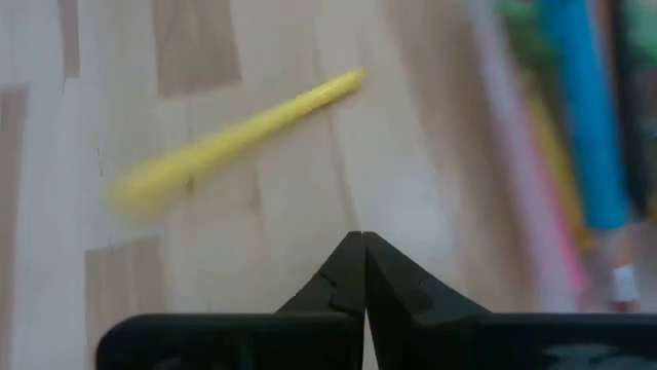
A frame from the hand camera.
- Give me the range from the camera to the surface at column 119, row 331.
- 3.6 centimeters
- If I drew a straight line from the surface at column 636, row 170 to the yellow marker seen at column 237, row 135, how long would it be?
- 17.5 centimeters
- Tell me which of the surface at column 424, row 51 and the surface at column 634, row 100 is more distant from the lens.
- The surface at column 424, row 51
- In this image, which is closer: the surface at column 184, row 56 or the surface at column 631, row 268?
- The surface at column 631, row 268
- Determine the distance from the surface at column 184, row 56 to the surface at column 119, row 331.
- 18.2 centimeters
